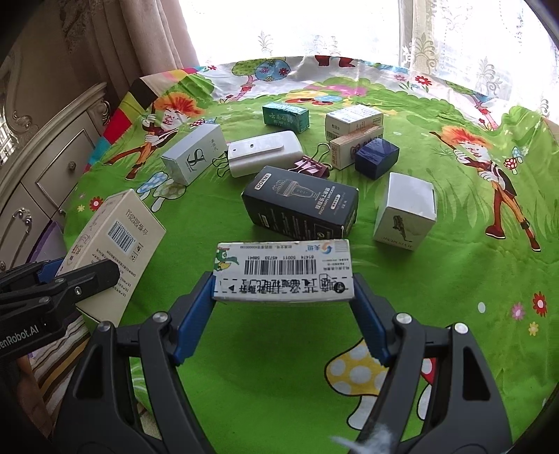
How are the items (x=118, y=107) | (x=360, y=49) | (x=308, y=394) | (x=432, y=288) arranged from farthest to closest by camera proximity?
1. (x=360, y=49)
2. (x=118, y=107)
3. (x=432, y=288)
4. (x=308, y=394)

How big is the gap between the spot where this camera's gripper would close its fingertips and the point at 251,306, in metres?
0.042

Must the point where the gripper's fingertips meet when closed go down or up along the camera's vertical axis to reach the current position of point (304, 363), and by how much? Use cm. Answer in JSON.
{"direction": "down", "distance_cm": 5.9}

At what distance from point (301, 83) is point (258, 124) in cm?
24.0

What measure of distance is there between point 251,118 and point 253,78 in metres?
0.256

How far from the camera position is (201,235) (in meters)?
0.196

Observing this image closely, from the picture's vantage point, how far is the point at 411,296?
0.428 feet

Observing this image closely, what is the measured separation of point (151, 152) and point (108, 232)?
299 millimetres

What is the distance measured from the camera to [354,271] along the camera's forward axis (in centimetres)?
15.3

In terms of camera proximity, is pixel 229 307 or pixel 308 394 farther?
pixel 229 307

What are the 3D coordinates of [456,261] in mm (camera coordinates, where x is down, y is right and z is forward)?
(38, 150, 138)

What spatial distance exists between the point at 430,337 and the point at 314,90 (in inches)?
19.09

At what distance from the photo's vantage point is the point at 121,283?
0.378ft

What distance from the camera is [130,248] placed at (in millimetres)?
127

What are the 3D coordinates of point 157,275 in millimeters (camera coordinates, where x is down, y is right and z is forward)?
(55, -118, 173)

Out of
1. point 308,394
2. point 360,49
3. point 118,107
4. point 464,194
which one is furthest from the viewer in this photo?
point 360,49

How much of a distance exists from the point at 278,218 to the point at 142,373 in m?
0.158

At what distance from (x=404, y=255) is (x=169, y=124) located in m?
0.489

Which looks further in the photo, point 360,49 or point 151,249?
point 360,49

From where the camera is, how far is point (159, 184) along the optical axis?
264mm

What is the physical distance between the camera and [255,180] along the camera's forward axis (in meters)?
0.174

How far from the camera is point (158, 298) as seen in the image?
15.7 cm

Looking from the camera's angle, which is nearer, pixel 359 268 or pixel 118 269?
pixel 118 269

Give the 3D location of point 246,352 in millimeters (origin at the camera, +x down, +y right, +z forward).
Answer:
(93, -25, 125)

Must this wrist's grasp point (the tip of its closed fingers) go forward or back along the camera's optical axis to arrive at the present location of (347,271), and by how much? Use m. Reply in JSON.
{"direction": "back", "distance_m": 0.027}

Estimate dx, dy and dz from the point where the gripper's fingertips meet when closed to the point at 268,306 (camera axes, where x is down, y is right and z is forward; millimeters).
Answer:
(28, -12, 16)

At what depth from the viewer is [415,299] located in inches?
5.07
